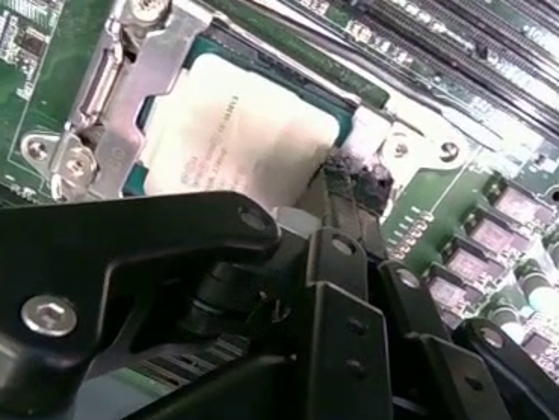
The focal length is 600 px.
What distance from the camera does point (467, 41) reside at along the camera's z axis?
0.462ft

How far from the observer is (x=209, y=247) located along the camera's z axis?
100 mm

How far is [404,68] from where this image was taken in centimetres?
14.5

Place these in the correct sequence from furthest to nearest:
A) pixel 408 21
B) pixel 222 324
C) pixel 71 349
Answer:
1. pixel 408 21
2. pixel 222 324
3. pixel 71 349

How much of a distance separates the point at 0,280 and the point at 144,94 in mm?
84

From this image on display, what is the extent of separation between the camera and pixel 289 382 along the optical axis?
0.081 meters

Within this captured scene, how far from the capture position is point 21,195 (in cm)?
17.2

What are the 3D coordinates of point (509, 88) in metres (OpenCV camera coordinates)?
(0.055, -0.029, 0.144)

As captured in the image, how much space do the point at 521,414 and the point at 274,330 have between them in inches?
1.81

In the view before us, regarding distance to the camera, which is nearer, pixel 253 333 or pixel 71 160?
pixel 253 333

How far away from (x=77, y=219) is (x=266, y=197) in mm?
73

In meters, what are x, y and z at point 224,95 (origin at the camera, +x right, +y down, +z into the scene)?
(-0.013, -0.027, 0.146)

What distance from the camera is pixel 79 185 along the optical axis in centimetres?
16.3

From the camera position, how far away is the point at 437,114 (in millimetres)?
149

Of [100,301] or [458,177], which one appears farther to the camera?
[458,177]

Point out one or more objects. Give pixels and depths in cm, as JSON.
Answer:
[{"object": "cpu cover", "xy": [121, 64], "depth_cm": 14.7}]

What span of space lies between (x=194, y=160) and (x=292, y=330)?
0.072 m

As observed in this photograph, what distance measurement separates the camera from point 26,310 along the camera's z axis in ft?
0.230
